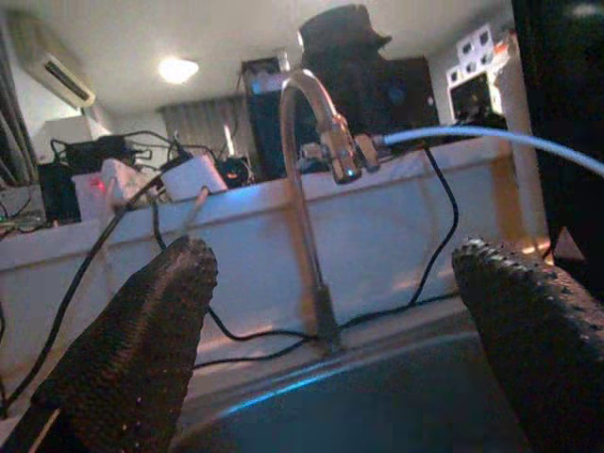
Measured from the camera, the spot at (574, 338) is 6.2 centimetres away.
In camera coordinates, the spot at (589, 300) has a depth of 6.6 centimetres.
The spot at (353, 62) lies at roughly 62.6 centimetres from the camera.
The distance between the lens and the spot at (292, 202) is 51.1 centimetres.
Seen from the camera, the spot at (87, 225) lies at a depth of 46.3 centimetres.
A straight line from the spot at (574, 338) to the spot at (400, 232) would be 52.3 centimetres long.
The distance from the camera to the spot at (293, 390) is 44.7 centimetres.
